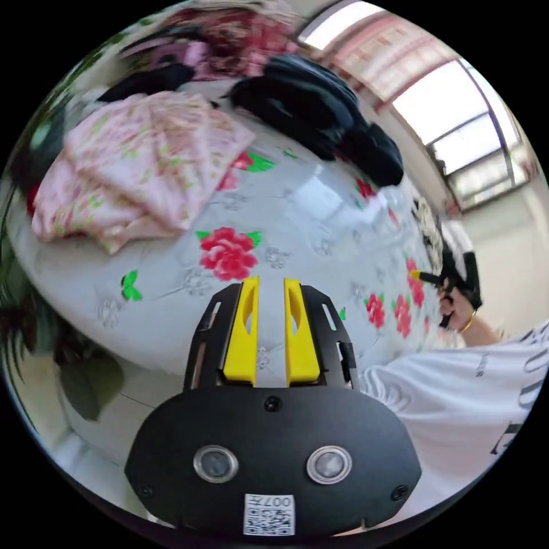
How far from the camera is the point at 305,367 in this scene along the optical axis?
0.210ft

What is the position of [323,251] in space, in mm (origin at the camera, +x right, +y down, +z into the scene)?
(71, -41, 233)

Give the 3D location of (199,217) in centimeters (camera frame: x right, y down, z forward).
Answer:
(-8.7, -7.1, 16.4)

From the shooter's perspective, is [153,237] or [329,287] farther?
[329,287]

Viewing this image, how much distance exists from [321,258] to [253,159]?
0.193 meters

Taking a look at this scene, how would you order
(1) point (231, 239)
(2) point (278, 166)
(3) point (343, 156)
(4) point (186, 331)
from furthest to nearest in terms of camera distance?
1. (3) point (343, 156)
2. (2) point (278, 166)
3. (1) point (231, 239)
4. (4) point (186, 331)

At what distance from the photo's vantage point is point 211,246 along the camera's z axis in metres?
0.163

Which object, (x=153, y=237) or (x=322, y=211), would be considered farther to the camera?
(x=322, y=211)

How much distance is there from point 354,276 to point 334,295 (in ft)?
0.211

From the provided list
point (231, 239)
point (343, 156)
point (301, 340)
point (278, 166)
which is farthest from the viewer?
point (343, 156)

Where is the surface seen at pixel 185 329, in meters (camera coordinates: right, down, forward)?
(-0.085, 0.047, 0.132)

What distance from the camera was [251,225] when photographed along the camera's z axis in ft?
0.622

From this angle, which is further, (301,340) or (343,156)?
(343,156)

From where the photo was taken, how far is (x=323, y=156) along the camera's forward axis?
1.032 ft

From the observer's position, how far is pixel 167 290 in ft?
0.436

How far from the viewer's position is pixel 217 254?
0.164 m

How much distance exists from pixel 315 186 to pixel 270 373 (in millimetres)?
308

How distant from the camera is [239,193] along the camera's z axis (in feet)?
0.631

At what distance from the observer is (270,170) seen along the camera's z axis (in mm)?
227

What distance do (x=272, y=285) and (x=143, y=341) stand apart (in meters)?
0.147

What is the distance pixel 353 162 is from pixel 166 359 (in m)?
0.622

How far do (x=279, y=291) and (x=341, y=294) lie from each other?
0.104 m

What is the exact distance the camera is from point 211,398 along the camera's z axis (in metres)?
0.046
